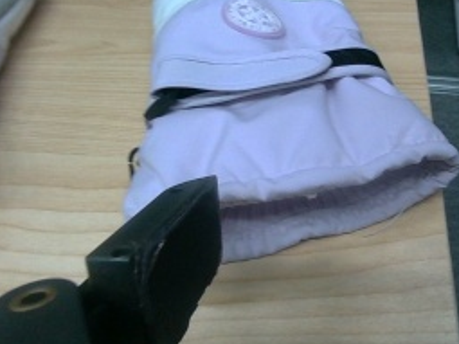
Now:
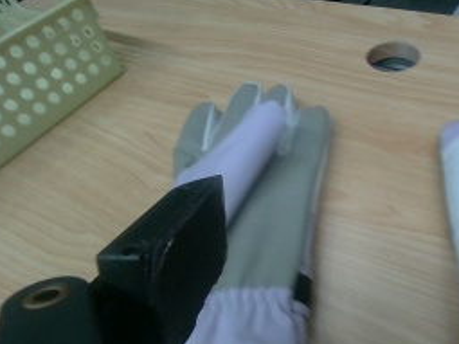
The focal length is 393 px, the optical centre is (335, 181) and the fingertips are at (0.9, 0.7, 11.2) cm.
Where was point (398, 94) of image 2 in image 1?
out of view
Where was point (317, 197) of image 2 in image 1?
[8, 36]
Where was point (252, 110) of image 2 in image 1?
out of view
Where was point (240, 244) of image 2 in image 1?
out of view
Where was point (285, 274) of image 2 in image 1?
out of view
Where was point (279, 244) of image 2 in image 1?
out of view
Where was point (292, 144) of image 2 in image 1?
out of view
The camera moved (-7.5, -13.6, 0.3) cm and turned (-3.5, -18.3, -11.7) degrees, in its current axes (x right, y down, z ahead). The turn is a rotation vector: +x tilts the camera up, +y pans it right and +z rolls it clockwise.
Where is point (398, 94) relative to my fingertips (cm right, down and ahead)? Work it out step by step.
Match in image 1: out of view, so can't triangulate
Depth ≈ 33.1 cm
Right of the camera = (x - centre x) · depth / focal length = (398 - 335) · 33.1 / 393 = 5.3 cm
Down from the camera = (y - centre y) · depth / focal length = (94 - 181) · 33.1 / 393 = -7.3 cm
Offset = (right, down, depth) - fingertips = (5.3, -7.3, 33.1) - (0.9, 0.7, 11.2) = (4.4, -8.0, 21.9) cm
Is that point where the fingertips would close? no
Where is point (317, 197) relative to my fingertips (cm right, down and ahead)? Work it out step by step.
Match in image 1: (8, 36)
Lens distortion: small
Corrected for the turn = (8, 36) rotated by (3.5, 18.3, 11.7) degrees = (205, -8)
Disparity in y = -8 - 197 = -205 px
Pixels from centre = -8 - 181 = -189 px
Depth = (focal length · move down - pixels from centre · move ahead) / disparity = (393 · (-13.6) - (-189) · 0.3) / (-205) = (-5344.8 - (-56.7)) / (-205) = -5288.1 / (-205) = 25.8 cm
Right of the camera = (x - centre x) · depth / focal length = (317 - 335) · 25.8 / 393 = -1.2 cm
Down from the camera = (y - centre y) · depth / focal length = (197 - 181) · 25.8 / 393 = 1.1 cm
Offset = (right, down, depth) - fingertips = (-1.2, 1.1, 25.8) - (0.9, 0.7, 11.2) = (-2.1, 0.4, 14.6) cm
Is that point where the fingertips would close? no
